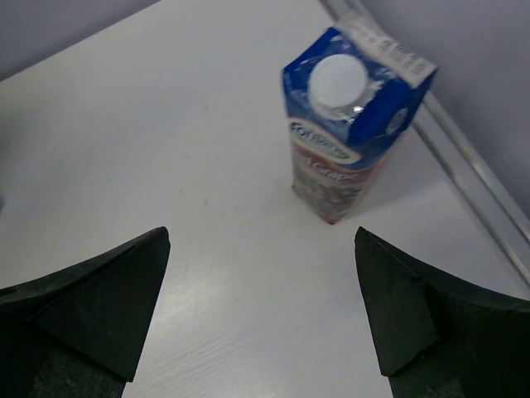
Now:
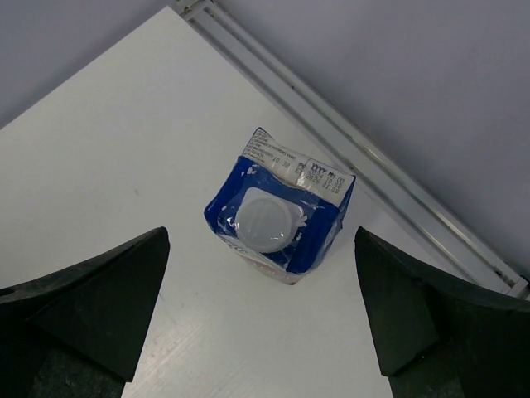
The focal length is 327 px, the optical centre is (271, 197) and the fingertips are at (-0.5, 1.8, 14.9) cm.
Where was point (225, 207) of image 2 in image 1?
[306, 61]
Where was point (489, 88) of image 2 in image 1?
out of view
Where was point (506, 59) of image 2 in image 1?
out of view
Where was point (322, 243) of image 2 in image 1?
[388, 123]
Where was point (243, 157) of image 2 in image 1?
[331, 28]
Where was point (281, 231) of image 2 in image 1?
[355, 90]
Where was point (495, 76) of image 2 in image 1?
out of view
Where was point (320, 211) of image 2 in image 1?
[394, 83]
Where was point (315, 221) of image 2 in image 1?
[388, 90]
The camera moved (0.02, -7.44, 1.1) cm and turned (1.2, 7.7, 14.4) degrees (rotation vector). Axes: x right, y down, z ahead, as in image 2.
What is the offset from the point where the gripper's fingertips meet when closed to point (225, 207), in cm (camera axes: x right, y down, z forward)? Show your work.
Same point in image 1: (306, 61)
Lens distortion: small
Corrected for the turn = (306, 61) rotated by (-1.2, -7.7, -14.4) degrees = (228, 70)
Parallax in y = 70 - 207 = -137 px
Pixels from centre = 70 - 197 = -127 px
Depth = (focal length * move down - pixels from centre * move ahead) / parallax = (327 * (-7.44) - (-127) * 1.1) / (-137) = (-2432.88 - (-139.7)) / (-137) = -2293.18 / (-137) = 16.7 cm
Right of the camera = (x - centre x) * depth / focal length = (225 - 271) * 16.7 / 327 = -2.3 cm
Down from the camera = (y - centre y) * depth / focal length = (207 - 197) * 16.7 / 327 = 0.5 cm
From the fingertips = (right, down, depth) - fingertips = (-2.3, 0.5, 16.7) - (-0.5, 1.8, 14.9) = (-1.8, -1.3, 1.8) cm
Is that point where the fingertips would close? no
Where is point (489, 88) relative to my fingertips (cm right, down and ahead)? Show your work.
Same point in image 1: out of view, so can't triangulate
Depth by eye ≈ 27.2 cm
Right of the camera ≈ 18.4 cm
Down from the camera ≈ -9.2 cm
From the fingertips = (right, down, depth) - fingertips = (18.4, -9.2, 27.2) - (-0.5, 1.8, 14.9) = (18.9, -11.0, 12.3) cm
Is that point where the fingertips would close? no
